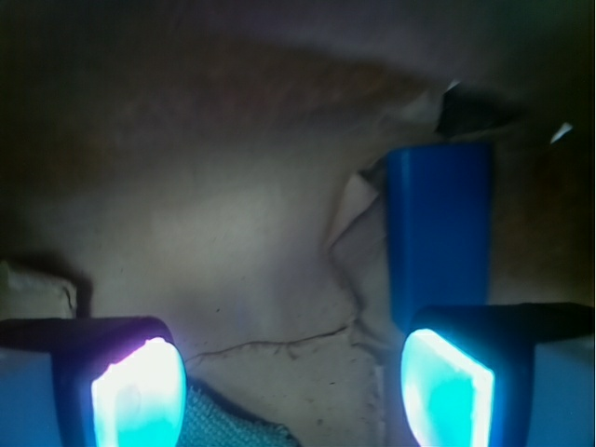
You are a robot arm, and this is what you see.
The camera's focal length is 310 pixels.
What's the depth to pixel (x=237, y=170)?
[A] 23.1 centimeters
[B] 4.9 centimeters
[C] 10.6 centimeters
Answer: C
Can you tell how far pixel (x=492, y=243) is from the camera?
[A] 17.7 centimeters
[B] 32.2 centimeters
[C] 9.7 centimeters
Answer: C
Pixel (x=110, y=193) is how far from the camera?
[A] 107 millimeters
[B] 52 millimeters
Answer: A
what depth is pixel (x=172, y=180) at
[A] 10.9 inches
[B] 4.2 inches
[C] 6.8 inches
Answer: B
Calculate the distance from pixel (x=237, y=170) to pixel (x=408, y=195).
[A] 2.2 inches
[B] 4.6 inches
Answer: A
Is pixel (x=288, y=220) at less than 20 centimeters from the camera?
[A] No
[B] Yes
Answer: B
